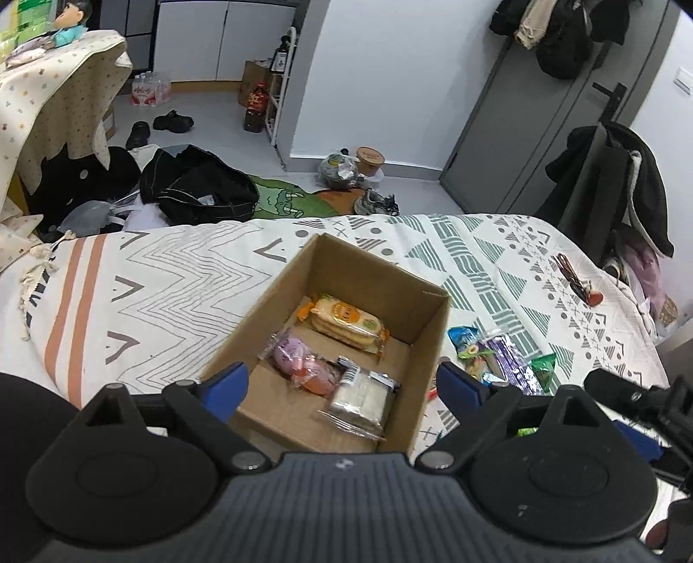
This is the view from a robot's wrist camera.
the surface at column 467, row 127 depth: 150.3 centimeters
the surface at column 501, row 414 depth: 7.5 centimeters
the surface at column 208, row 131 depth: 147.7 centimeters
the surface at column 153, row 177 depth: 87.1 centimeters
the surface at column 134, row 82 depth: 143.0 centimeters
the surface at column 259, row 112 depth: 148.6 centimeters
